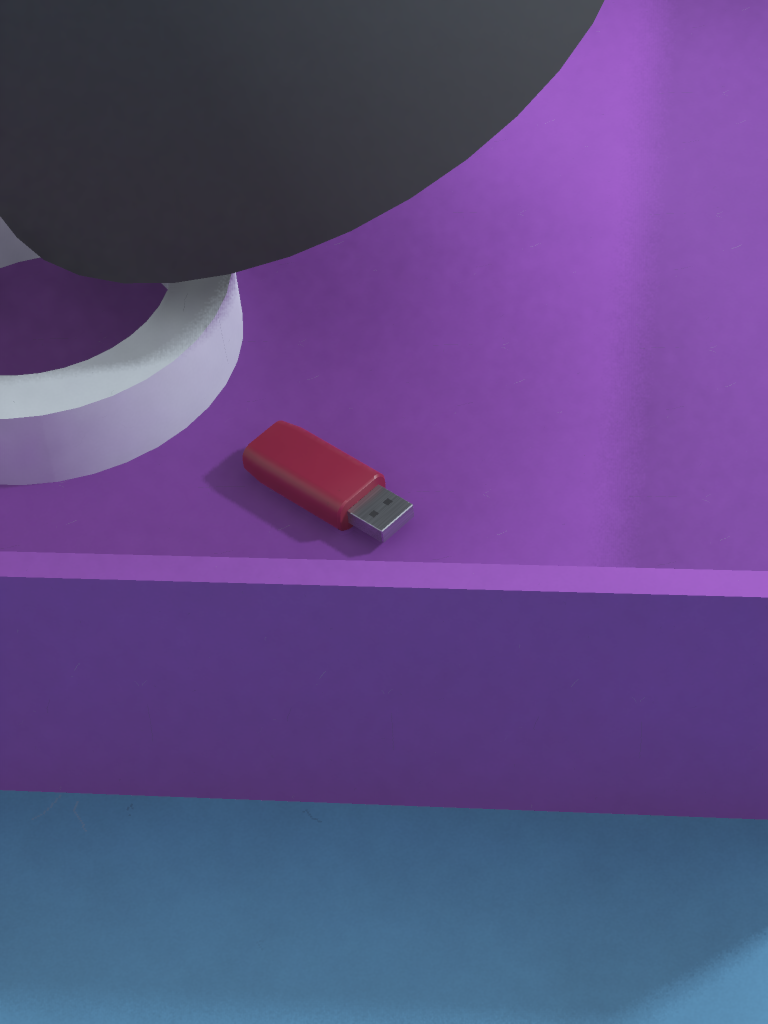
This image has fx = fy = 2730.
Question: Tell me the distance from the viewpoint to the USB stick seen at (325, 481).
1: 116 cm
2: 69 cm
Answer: 2

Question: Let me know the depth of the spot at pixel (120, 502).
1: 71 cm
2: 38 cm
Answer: 1

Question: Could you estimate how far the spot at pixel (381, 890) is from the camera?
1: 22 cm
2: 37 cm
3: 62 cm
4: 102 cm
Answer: 3

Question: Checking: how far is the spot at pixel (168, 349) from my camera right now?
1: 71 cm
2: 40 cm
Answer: 1

